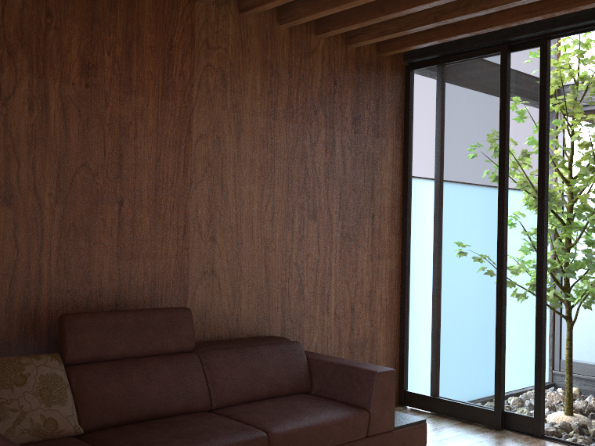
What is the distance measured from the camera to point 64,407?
2.67 m

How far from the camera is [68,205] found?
309 cm

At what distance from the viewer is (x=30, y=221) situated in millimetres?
2974

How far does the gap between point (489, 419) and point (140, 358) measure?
7.18 feet

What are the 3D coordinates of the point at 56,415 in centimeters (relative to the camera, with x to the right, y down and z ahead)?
(-91, 73, 263)

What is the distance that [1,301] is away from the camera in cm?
289

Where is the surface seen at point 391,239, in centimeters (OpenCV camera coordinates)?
(62, 11, 457)

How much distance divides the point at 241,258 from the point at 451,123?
5.41ft

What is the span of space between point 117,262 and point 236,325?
0.79 m

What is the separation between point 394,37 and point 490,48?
59 cm

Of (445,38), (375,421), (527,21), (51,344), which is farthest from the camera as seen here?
(445,38)

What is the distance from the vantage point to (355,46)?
4.31 m

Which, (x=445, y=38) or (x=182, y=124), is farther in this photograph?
(x=445, y=38)

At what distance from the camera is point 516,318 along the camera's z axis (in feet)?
13.3

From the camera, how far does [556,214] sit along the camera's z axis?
4801mm

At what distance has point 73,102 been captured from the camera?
310cm

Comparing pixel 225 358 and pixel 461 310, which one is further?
pixel 461 310

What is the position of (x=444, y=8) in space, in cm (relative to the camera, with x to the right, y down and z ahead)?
(80, -116, 376)

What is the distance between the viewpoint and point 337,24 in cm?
397

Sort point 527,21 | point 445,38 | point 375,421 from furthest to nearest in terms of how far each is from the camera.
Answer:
point 445,38
point 527,21
point 375,421

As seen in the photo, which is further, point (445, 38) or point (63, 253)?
point (445, 38)

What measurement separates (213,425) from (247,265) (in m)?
1.09

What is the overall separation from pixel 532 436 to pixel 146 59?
2.93 meters
